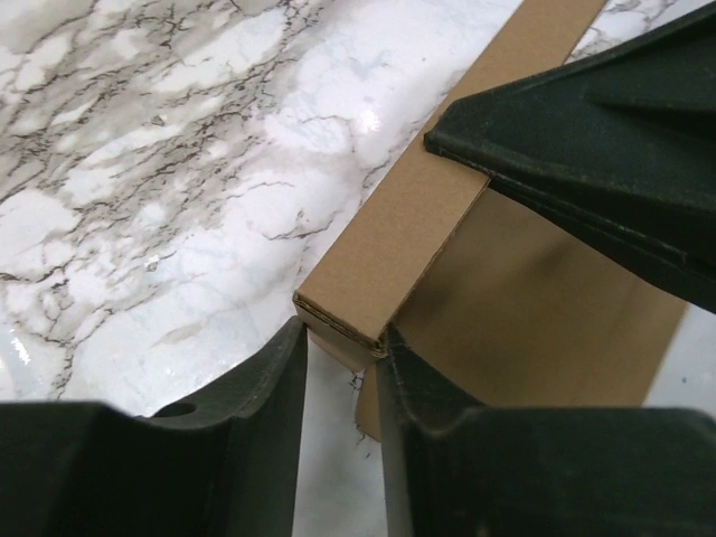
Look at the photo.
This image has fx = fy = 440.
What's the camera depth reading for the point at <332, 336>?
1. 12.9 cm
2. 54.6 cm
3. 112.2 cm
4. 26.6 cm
1.
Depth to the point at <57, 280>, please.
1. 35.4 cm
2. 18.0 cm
2.
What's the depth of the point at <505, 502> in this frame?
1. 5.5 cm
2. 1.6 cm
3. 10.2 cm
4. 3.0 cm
4.
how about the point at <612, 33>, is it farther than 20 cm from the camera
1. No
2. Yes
2.
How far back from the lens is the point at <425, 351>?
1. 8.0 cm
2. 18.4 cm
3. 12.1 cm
2.
